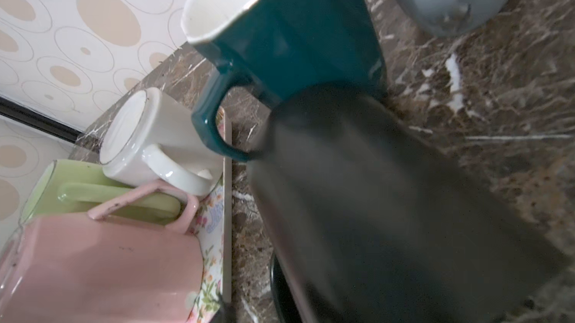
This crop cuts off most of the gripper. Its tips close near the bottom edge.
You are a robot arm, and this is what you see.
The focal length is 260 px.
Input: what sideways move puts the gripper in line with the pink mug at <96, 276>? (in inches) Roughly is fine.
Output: left 5 in
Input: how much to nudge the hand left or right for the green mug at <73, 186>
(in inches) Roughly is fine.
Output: left 7 in
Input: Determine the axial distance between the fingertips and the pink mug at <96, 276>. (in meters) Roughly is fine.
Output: around 0.05 m
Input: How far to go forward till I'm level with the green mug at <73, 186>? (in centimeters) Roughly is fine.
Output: around 12 cm
